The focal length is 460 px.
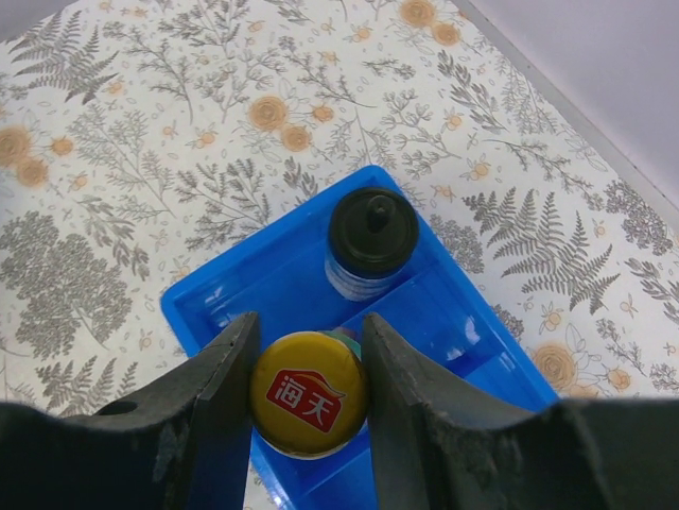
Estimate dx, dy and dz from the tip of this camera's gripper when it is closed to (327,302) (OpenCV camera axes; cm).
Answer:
(-0.2, 2.3, 26.5)

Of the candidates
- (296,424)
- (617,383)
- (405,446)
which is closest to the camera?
(405,446)

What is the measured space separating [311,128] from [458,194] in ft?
0.525

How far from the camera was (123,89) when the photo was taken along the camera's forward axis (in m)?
0.465

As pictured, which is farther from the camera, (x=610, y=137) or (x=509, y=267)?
(x=610, y=137)

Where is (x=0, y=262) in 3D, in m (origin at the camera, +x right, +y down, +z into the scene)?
(-0.320, 0.007, 0.411)

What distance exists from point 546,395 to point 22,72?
578mm

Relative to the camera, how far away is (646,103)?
17.05 inches

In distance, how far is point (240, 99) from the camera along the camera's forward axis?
468mm

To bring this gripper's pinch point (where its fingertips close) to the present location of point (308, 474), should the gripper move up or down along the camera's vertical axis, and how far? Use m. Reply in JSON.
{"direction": "down", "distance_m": 0.146}

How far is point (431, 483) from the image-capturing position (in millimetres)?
61

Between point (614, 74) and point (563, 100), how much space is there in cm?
5.4

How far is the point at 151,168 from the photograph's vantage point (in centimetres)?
44.4

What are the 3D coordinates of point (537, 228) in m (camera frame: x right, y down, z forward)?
(0.187, -0.025, 0.446)

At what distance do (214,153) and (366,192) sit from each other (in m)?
0.201

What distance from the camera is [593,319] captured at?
425 mm

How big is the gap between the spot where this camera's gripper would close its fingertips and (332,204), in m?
0.216

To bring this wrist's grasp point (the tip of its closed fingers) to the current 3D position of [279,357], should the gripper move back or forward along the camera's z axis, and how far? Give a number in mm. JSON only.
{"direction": "back", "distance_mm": 29}

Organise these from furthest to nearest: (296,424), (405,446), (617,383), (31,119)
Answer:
1. (31,119)
2. (617,383)
3. (296,424)
4. (405,446)

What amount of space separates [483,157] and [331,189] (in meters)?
0.189

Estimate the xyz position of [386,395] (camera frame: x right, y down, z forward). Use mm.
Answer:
(10, 29, 95)

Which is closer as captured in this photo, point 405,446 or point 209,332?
point 405,446

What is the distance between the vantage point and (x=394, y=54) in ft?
1.610

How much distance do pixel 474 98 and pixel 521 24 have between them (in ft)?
0.313

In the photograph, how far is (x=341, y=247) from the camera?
31.5 centimetres

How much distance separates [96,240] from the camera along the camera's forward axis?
1.381ft

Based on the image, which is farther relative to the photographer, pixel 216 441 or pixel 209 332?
pixel 209 332
